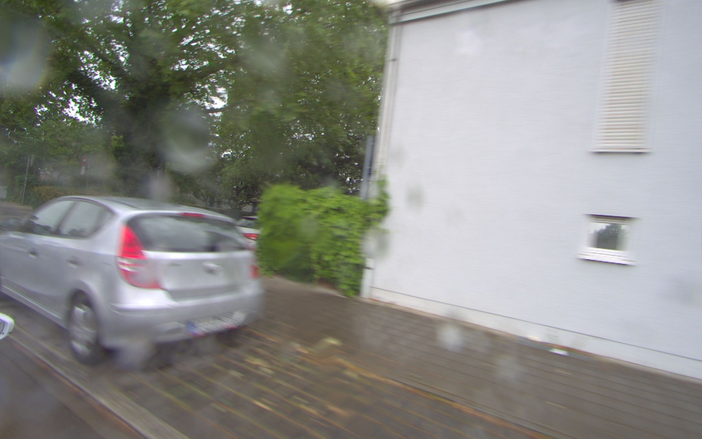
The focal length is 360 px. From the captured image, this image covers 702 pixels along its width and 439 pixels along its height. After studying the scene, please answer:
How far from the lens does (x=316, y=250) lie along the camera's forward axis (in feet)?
25.5

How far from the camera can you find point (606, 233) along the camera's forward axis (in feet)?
17.9

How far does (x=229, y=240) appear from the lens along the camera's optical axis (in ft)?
13.9

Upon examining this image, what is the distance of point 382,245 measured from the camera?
7.24 metres

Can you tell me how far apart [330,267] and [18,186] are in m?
28.4

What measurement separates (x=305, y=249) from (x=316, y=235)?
47 cm

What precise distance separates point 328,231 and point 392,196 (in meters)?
1.53

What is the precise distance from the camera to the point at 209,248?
3.62 m

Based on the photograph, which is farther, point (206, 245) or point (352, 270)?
point (352, 270)

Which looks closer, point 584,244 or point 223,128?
point 584,244

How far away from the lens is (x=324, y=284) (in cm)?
794

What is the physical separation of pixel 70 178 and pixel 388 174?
2937cm

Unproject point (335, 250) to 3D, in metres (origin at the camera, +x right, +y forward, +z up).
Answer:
(-0.37, 7.54, -0.42)

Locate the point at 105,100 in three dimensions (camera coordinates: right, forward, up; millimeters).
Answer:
(-9202, 13464, 4613)

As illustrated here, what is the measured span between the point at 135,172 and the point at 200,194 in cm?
2317

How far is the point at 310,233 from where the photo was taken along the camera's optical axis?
7868mm

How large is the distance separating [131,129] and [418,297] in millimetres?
12668

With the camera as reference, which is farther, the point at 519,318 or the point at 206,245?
the point at 519,318

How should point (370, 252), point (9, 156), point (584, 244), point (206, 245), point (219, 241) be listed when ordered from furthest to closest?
point (9, 156) → point (370, 252) → point (584, 244) → point (219, 241) → point (206, 245)

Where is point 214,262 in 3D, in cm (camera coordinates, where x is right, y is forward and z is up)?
(-136, 355, -31)

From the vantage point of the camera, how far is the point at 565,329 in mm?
5528

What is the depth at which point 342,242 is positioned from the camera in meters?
7.45

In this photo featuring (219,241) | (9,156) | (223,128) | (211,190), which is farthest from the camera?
(211,190)
